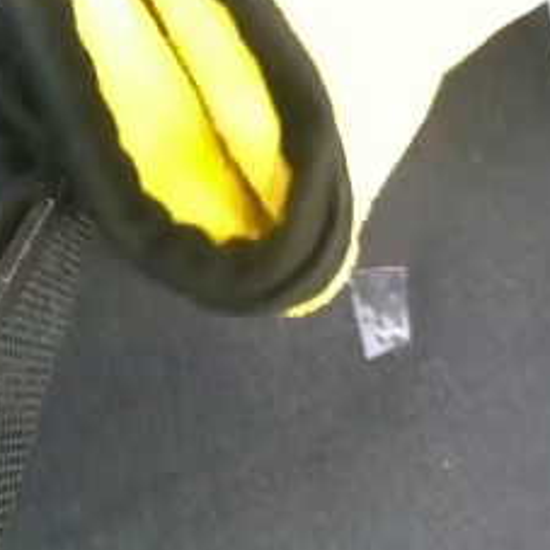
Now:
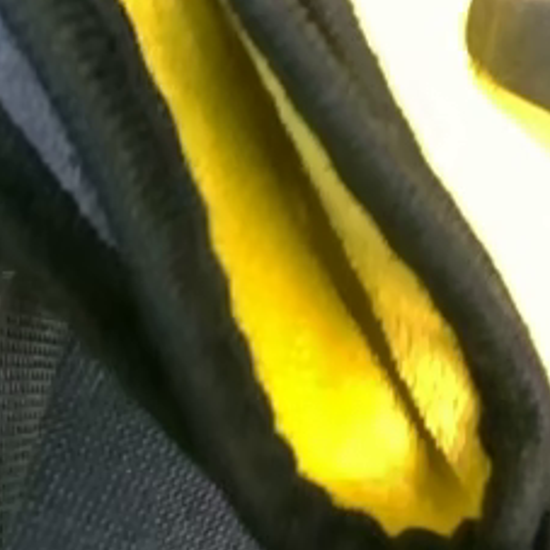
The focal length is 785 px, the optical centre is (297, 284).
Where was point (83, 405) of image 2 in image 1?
out of view
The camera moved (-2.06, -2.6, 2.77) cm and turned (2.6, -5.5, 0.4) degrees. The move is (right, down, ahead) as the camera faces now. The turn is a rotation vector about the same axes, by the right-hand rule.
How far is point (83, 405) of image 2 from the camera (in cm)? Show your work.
Same point in image 1: out of view, so can't triangulate
Depth by eye ≈ 11.7 cm
